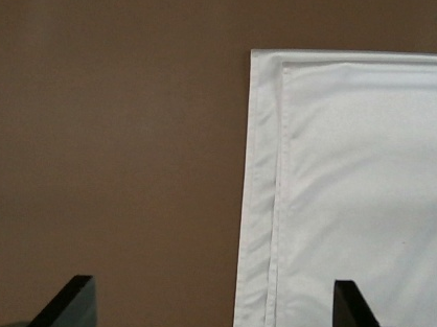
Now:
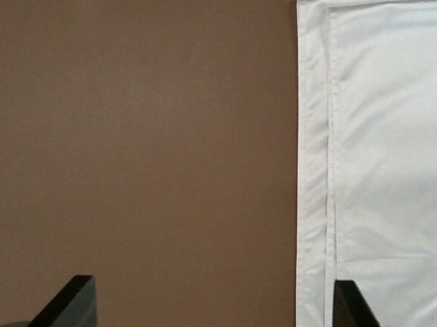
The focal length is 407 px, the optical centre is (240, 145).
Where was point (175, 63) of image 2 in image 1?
[119, 106]
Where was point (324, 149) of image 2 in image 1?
[270, 211]
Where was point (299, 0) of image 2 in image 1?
[253, 51]
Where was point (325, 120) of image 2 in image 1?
[273, 179]
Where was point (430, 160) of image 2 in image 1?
[381, 230]
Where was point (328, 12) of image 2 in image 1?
[282, 66]
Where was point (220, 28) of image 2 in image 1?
[169, 74]
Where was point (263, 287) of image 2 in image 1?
out of view
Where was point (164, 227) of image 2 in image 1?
[94, 279]
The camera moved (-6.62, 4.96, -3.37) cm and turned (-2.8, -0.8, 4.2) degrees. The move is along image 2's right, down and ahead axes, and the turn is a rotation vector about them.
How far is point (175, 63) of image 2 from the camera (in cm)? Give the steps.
Same point in image 1: (119, 106)
Lens distortion: small
With the camera's turn undone = (119, 106) rotated by (2.8, 0.8, -4.2) degrees = (121, 95)
Parallax in x = 121 − 175 = -54 px
Pixels from centre = 121 − 240 = -119 px
Depth = (focal length × move right − pixels from centre × move ahead) ÷ parallax = (407 × (-6.62) − (-119) × (-3.37)) ÷ (-54) = (-2694.34 − 401.03) ÷ (-54) = -3095.37 ÷ (-54) = 57.3 cm
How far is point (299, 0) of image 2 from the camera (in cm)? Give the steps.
Same point in image 1: (253, 51)
Lens distortion: small
With the camera's turn undone = (253, 51) rotated by (2.8, 0.8, -4.2) degrees = (251, 29)
Parallax in x = 251 − 299 = -48 px
Pixels from centre = 251 − 240 = 11 px
Depth = (focal length × move right − pixels from centre × move ahead) ÷ parallax = (407 × (-6.62) − 11 × (-3.37)) ÷ (-48) = (-2694.34 − (-37.07)) ÷ (-48) = -2657.27 ÷ (-48) = 55.4 cm
